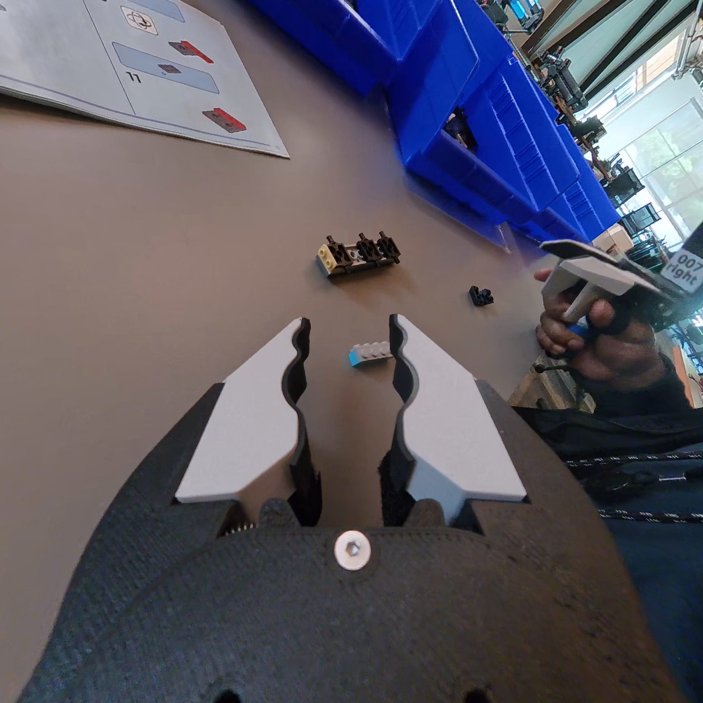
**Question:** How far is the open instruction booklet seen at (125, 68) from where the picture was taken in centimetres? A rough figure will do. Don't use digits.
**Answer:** Seventeen centimetres

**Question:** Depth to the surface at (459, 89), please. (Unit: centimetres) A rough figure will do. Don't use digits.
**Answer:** Twenty-six centimetres

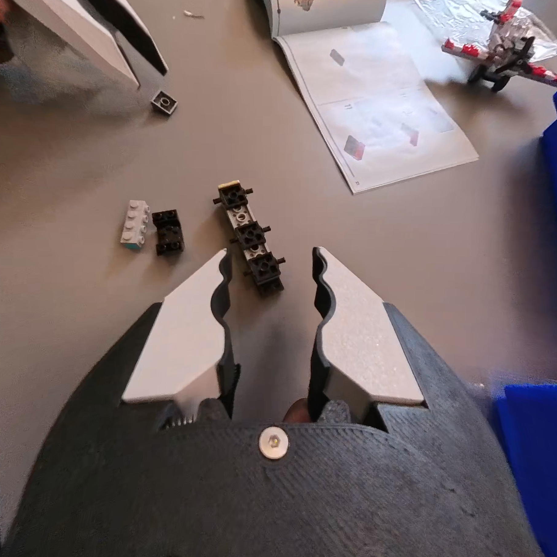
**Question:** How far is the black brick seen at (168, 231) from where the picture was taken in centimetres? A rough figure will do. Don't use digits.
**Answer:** Seventeen centimetres

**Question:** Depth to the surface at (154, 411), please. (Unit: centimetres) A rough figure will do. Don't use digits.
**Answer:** Six centimetres

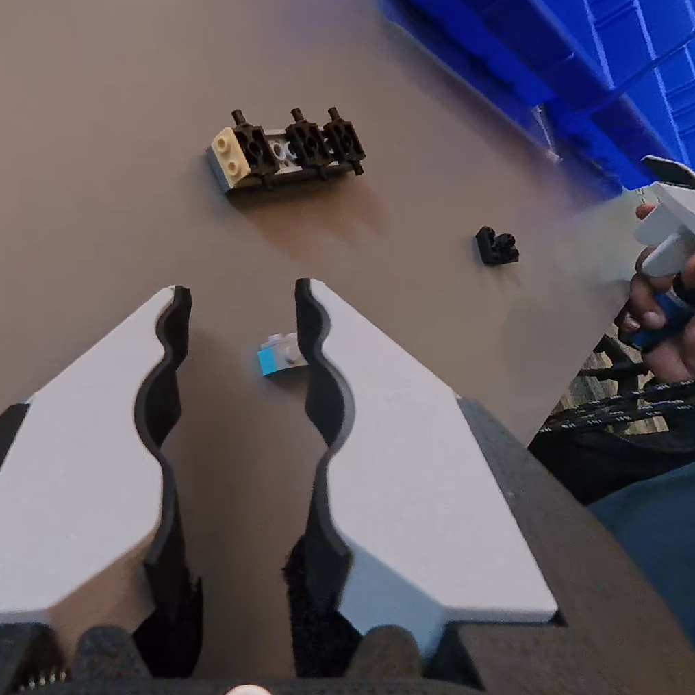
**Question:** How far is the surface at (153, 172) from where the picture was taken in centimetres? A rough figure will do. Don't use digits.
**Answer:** Sixteen centimetres

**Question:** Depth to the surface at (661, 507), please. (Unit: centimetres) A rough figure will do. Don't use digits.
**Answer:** Thirty-two centimetres

